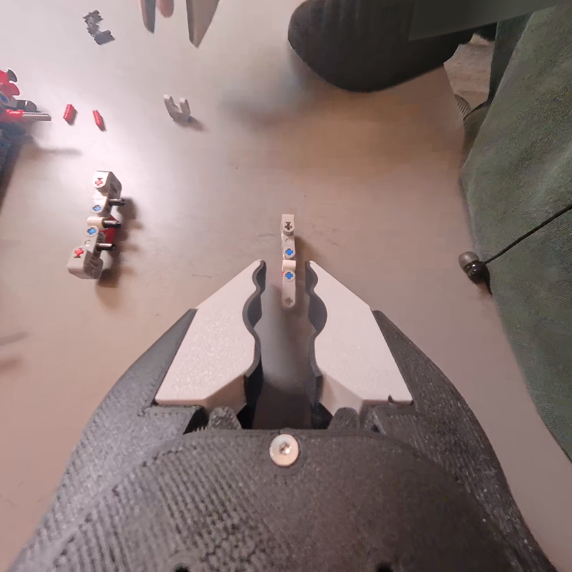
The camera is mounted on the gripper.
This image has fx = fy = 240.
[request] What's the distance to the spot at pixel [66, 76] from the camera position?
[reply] 203 millimeters
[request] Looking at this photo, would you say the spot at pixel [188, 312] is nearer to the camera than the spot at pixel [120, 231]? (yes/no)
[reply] Yes
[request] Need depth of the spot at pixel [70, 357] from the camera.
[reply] 135 millimeters
